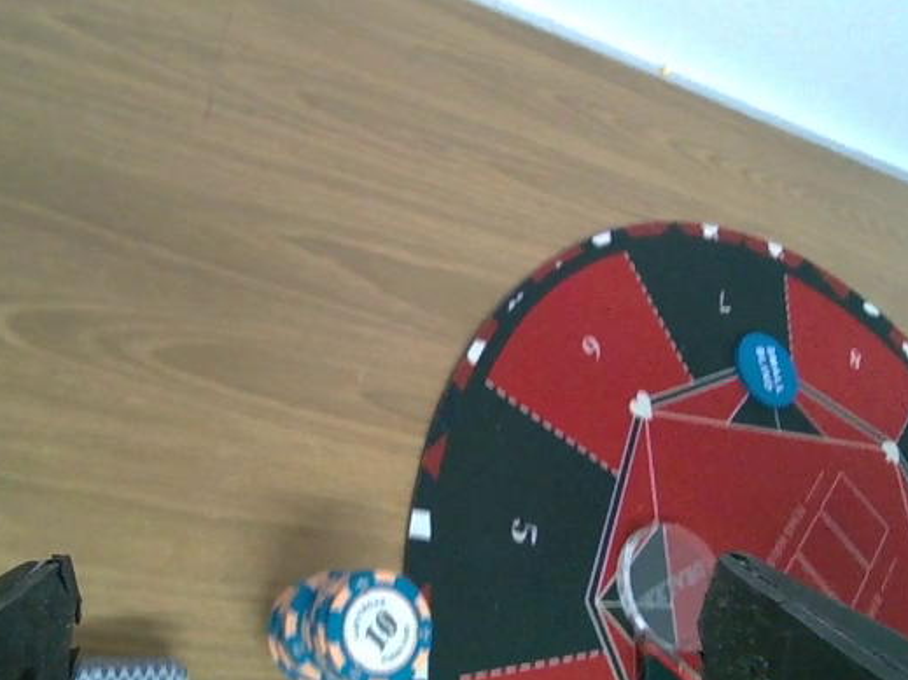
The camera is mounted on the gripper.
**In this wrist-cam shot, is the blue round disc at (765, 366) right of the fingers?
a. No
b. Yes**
b

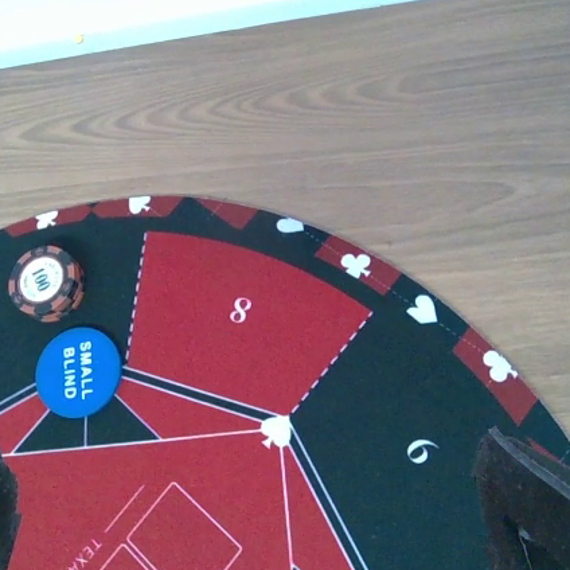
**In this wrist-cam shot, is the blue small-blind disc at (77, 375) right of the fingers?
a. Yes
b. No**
b

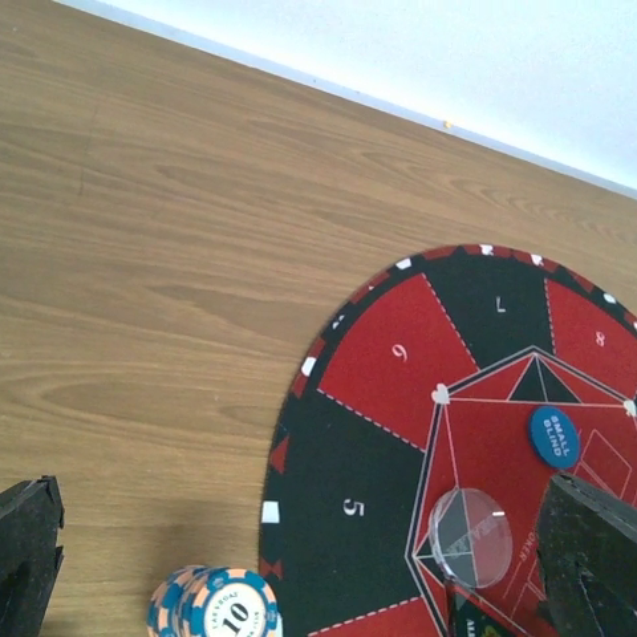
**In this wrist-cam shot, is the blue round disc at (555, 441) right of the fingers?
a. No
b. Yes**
b

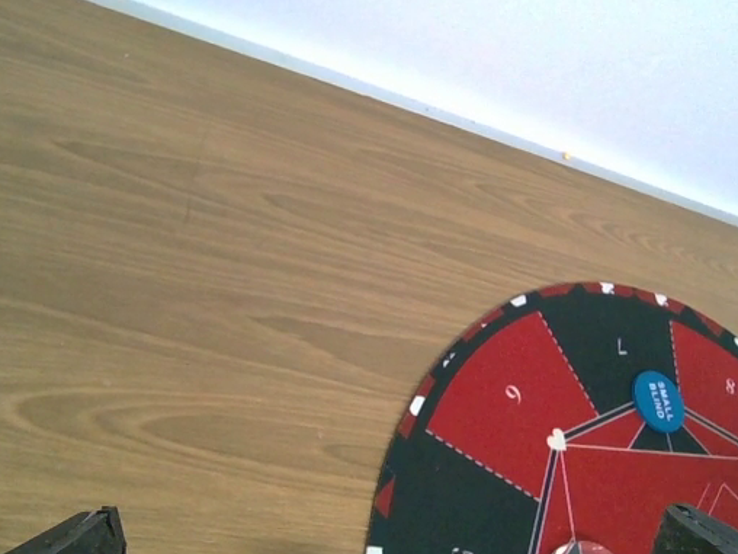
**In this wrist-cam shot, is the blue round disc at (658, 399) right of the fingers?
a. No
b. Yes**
b

